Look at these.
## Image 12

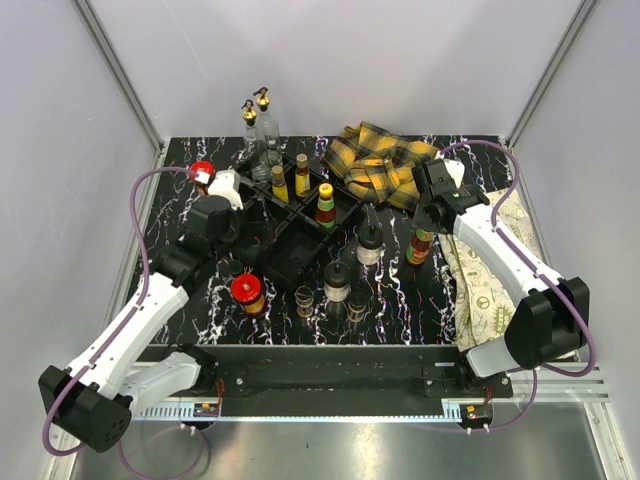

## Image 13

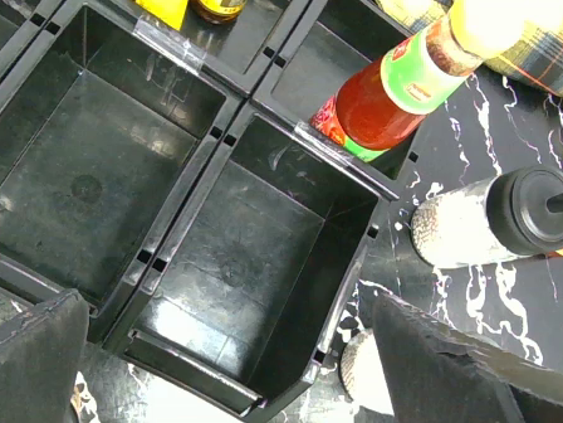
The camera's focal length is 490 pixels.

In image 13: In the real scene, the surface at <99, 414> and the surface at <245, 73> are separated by 244 mm, point to point.
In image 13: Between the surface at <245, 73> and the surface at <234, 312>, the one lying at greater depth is the surface at <234, 312>.
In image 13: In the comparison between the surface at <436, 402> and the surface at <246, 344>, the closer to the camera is the surface at <436, 402>.
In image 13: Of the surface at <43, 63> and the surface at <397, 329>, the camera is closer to the surface at <397, 329>.
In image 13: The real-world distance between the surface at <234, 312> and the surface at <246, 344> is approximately 25 mm.
